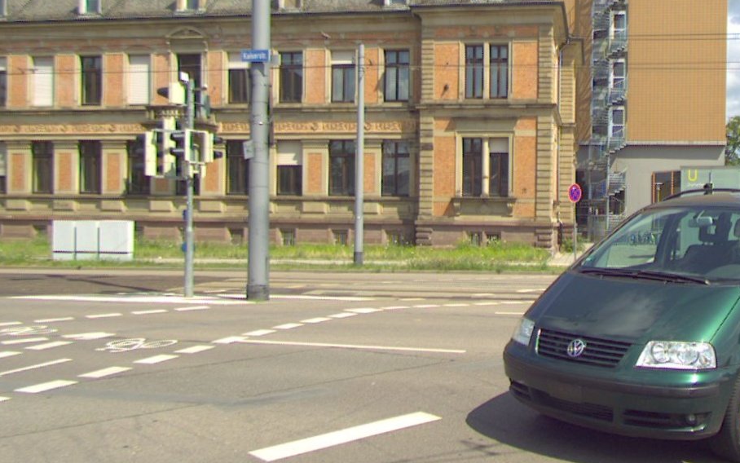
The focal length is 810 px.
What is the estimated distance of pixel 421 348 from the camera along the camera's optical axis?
9273mm

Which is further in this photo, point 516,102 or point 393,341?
point 516,102

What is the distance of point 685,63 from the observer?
59.3m

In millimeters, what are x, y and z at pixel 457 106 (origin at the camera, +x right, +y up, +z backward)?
(3990, 5383, -36054)

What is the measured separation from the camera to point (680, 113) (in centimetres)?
5948

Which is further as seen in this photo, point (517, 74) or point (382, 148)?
point (382, 148)

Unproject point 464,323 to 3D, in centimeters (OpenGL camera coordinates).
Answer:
(135, -126, -1139)

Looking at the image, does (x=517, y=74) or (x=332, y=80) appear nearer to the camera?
(x=517, y=74)

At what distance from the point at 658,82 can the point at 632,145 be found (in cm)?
501

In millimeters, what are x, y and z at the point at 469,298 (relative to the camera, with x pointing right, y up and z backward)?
(2056, -1328, -16516)

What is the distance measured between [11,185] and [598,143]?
1579 inches

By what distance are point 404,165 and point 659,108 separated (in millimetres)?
26230

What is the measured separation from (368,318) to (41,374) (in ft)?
16.2

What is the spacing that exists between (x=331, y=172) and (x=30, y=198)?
15.5 m

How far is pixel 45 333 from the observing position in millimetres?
11175

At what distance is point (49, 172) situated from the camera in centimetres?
4339

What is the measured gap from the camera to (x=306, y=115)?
128ft

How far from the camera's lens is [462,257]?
27148mm

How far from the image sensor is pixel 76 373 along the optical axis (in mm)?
8333

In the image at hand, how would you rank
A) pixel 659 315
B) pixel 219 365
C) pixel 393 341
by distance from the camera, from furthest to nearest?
pixel 393 341
pixel 219 365
pixel 659 315

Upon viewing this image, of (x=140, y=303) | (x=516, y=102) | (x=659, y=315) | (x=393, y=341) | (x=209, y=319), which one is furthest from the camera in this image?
(x=516, y=102)

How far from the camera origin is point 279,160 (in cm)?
3954

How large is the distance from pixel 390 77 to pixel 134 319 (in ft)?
110
